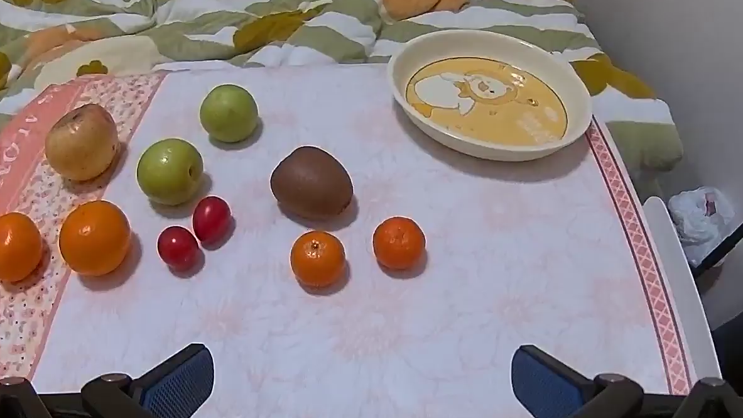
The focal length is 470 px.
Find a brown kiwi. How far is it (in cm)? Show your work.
Pixel: (312, 187)
Edges: (287, 157), (336, 215)
Size in pixels = sqrt((336 - 287)^2 + (215 - 157)^2) = 76 px
Real size: about 5.7 cm
Depth = focal length * real size / size in pixels = 470 * 5.7 / 76 = 35.2 cm
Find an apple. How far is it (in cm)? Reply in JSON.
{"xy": [169, 170], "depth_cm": 33.5}
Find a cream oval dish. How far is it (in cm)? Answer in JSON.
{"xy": [483, 93], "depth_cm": 44.4}
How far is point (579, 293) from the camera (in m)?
0.31
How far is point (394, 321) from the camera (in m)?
0.30
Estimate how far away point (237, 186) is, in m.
0.38
